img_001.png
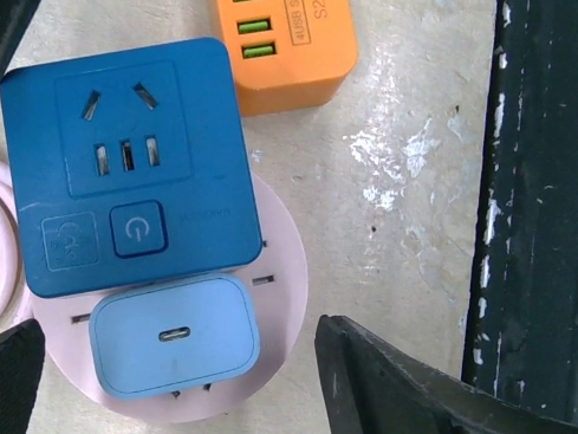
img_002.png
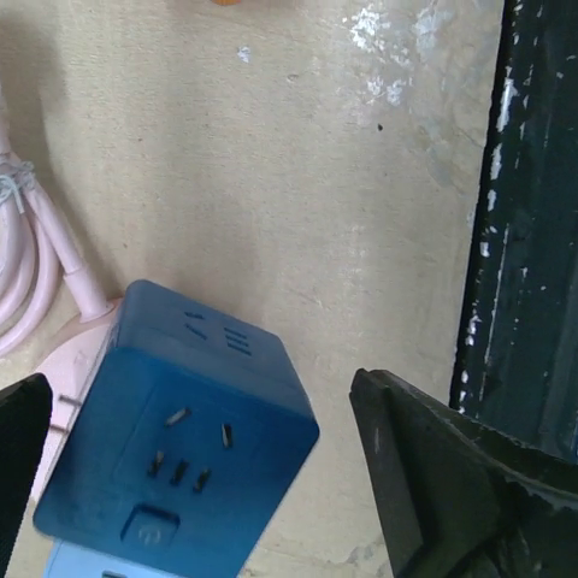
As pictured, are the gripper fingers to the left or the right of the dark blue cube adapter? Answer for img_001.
right
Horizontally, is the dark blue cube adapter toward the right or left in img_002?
left
